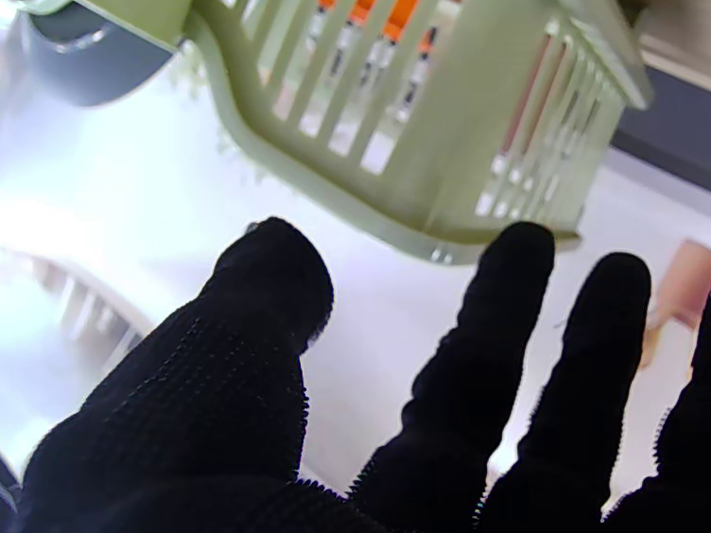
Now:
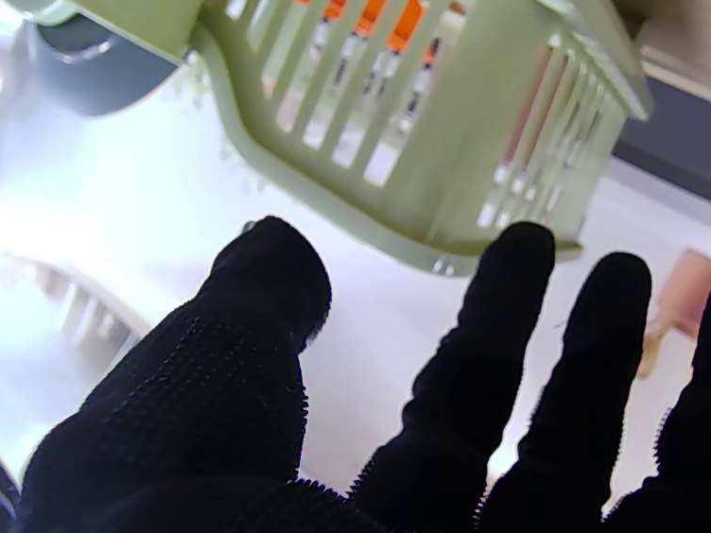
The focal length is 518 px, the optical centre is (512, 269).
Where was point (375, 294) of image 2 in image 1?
[375, 286]
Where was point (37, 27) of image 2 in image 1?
[30, 17]
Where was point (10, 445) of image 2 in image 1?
[10, 440]
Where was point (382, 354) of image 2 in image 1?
[381, 347]
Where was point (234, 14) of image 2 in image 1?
[228, 2]
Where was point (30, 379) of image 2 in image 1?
[30, 374]
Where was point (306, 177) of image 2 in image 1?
[304, 165]
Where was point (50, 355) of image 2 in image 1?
[49, 350]
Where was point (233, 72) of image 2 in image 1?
[228, 61]
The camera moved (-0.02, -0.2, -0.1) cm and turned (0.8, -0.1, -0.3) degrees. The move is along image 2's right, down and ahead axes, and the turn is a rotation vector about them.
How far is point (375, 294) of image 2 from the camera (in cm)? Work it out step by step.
Match in image 1: (375, 286)
Lens distortion: small
Without the rotation = (375, 286) rotated by (-0.8, 0.1, 0.3) degrees = (376, 293)
Shift in x = 376 − 375 = 1 px, too small to triangulate
Depth ≈ 77.4 cm
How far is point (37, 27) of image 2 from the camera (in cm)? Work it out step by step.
Match in image 1: (30, 17)
Lens distortion: too large to triangulate
Depth ≈ 34.3 cm
